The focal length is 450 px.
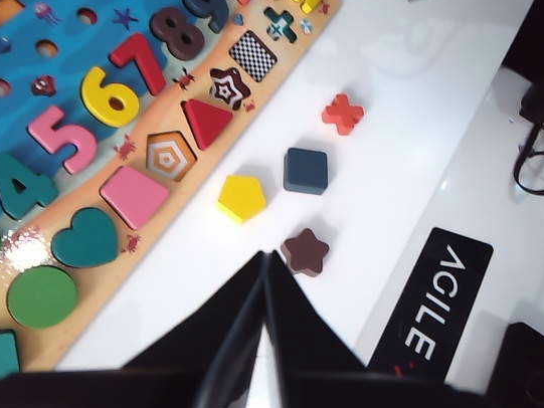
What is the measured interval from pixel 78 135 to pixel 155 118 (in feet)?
0.21

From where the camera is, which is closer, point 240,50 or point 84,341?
point 84,341

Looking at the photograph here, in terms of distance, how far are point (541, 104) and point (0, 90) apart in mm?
604

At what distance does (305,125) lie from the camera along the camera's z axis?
445 mm

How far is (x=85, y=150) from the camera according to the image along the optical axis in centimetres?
34.3

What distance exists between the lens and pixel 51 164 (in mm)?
336

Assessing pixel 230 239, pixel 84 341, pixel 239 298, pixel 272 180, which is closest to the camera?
pixel 239 298

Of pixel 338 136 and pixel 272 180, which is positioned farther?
pixel 338 136

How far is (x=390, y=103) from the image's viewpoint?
1.604 ft

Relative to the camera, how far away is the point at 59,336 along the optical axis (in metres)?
0.32

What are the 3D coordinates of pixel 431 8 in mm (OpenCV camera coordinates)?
(200, -245, 563)

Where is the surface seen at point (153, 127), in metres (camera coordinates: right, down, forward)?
(-0.097, -0.063, 0.378)

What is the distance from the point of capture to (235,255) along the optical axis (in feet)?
1.25

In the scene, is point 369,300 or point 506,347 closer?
point 369,300

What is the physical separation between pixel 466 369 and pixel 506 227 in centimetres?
17.7

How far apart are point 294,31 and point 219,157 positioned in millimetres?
172

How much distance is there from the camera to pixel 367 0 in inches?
20.96

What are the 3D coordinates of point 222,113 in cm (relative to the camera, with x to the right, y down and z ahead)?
(-4.3, -8.1, 40.4)

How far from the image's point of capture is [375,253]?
42.2 centimetres

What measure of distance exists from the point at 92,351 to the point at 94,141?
15.0 centimetres

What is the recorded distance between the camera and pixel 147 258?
13.97 inches

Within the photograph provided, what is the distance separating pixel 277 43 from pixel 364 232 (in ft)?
0.69

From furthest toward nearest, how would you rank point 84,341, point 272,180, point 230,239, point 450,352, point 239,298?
1. point 450,352
2. point 272,180
3. point 230,239
4. point 84,341
5. point 239,298
